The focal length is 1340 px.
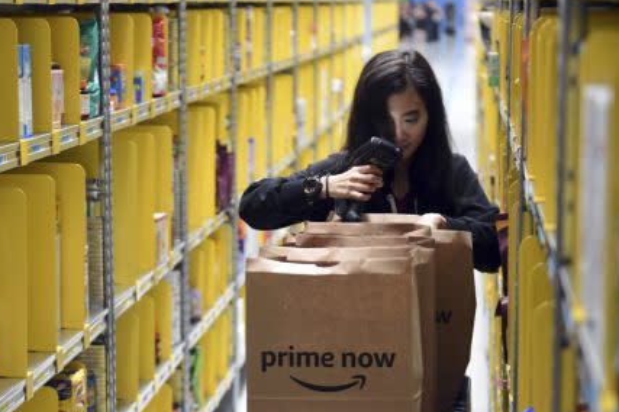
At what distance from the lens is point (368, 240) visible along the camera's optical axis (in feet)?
8.96

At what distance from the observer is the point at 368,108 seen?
12.0ft

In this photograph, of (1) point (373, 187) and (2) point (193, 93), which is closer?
(1) point (373, 187)

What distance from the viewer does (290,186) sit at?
3695 millimetres

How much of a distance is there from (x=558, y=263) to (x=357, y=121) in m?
2.02

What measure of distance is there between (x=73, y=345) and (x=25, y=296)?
0.43 m

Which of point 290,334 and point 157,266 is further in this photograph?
point 157,266

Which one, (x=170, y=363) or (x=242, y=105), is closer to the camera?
(x=170, y=363)

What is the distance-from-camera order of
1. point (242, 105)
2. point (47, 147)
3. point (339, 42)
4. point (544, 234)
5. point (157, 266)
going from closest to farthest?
point (544, 234) < point (47, 147) < point (157, 266) < point (242, 105) < point (339, 42)

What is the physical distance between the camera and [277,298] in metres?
2.29

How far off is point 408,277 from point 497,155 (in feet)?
8.45

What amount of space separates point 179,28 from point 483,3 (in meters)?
4.75

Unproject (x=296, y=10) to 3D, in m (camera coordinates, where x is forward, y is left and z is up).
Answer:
(8.52, 0.08, 1.23)

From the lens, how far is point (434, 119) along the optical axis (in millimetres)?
3659

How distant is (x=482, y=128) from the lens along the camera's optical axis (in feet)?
31.2

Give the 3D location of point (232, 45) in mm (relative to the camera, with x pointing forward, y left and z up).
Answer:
(6115, 351, 730)

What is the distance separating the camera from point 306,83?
9.55 metres

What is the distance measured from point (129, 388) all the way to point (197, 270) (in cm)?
128

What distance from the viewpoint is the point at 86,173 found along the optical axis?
13.1 ft

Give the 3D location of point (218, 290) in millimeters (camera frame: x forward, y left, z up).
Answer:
(5992, 410, -381)

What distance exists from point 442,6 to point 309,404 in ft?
98.5

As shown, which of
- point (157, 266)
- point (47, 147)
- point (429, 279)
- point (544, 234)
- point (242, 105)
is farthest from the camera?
point (242, 105)

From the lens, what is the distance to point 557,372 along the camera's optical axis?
170 centimetres
